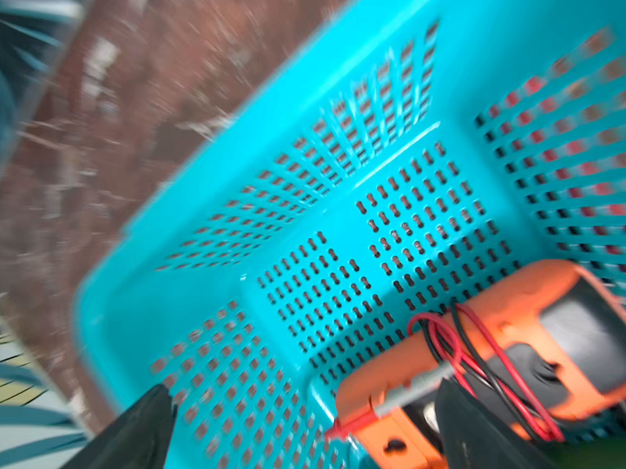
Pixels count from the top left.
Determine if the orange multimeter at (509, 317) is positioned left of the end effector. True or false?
false
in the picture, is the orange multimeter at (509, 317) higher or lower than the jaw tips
higher
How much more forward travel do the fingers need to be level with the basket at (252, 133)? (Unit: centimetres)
5.2 cm
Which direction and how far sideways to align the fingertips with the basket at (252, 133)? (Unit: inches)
0.8 in to the left
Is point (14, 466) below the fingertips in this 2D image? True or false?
true
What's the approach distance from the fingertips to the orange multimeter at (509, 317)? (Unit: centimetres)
5.3 cm
